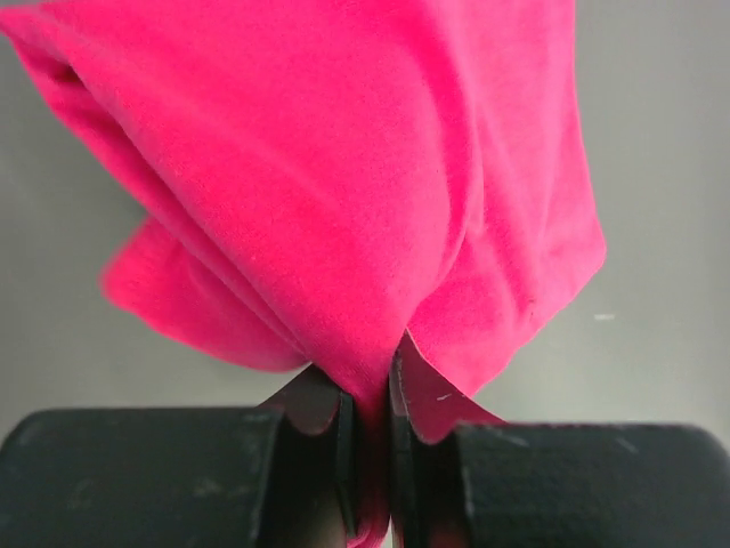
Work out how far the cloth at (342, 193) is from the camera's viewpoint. About 11.1 centimeters from the camera.
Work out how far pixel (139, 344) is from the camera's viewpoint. About 19.1 centimeters from the camera.
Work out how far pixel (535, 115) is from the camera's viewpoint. About 17.6 centimeters from the camera.
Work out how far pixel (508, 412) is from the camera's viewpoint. About 28.6 centimeters from the camera.
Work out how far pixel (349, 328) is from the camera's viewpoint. About 10.5 centimeters from the camera.
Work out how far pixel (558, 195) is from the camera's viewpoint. About 20.0 centimeters from the camera.
